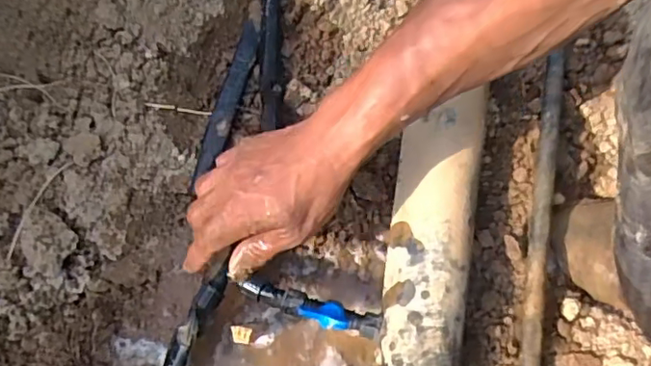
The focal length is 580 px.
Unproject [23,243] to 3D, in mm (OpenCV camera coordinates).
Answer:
(-283, 57, 558)

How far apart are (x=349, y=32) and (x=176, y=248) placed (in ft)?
0.948

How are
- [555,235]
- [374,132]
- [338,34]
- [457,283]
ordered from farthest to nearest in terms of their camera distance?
[338,34], [555,235], [457,283], [374,132]

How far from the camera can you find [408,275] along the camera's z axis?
49.0 cm

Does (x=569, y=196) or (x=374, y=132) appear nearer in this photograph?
(x=374, y=132)

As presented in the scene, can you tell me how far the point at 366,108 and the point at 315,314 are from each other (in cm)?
17.6

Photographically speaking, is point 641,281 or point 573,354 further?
point 573,354

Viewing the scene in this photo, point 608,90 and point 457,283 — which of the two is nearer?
point 457,283

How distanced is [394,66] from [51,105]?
1.265 ft

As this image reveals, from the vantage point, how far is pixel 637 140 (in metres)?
0.276

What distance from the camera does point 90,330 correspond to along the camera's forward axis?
1.795 ft

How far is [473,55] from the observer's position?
390 mm

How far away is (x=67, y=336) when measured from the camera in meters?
0.541

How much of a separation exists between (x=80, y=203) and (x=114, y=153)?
0.058 m

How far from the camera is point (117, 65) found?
2.003 ft

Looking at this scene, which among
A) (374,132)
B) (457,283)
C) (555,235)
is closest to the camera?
(374,132)

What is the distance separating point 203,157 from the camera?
0.577 meters

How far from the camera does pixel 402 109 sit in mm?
406

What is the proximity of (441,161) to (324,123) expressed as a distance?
0.479 feet

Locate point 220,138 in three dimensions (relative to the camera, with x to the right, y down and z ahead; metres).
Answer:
(-0.106, -0.045, 0.590)

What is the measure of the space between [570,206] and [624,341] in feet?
0.454

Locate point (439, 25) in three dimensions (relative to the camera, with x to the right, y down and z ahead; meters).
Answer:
(0.076, -0.105, 0.385)

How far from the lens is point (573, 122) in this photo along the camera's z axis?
610 mm
